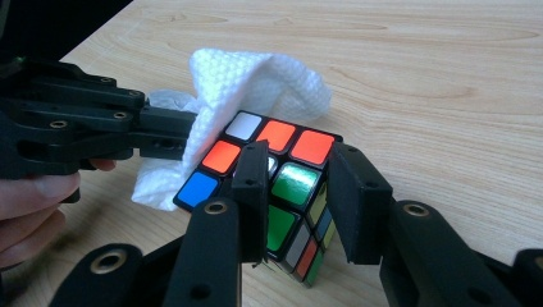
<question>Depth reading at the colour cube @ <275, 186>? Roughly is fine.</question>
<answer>Depth: 10 centimetres.</answer>
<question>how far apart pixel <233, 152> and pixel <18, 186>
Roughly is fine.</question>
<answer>Around 9 centimetres, point to point.</answer>
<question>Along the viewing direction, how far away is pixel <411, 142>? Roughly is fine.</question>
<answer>Close to 17 centimetres.</answer>
